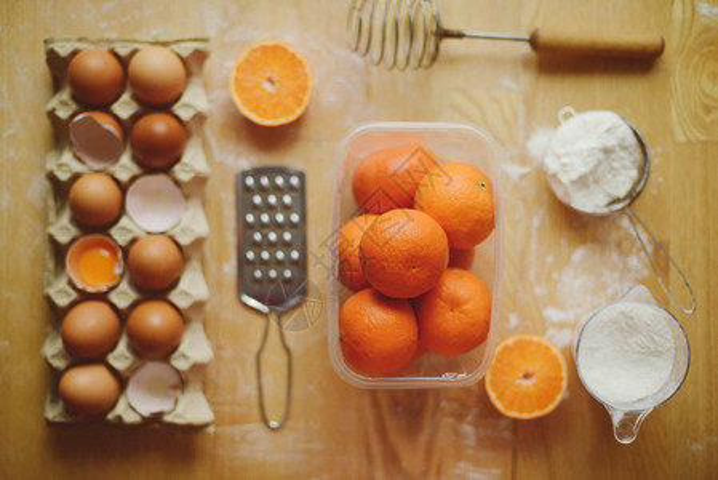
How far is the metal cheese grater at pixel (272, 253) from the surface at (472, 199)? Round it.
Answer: Around 17cm, point to point.
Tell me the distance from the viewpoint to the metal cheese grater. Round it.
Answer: Depth: 66cm.
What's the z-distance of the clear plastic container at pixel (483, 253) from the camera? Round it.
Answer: It's about 65cm away.
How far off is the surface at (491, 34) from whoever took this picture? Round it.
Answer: Around 68cm.
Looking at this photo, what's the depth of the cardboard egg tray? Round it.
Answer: The depth is 63cm.
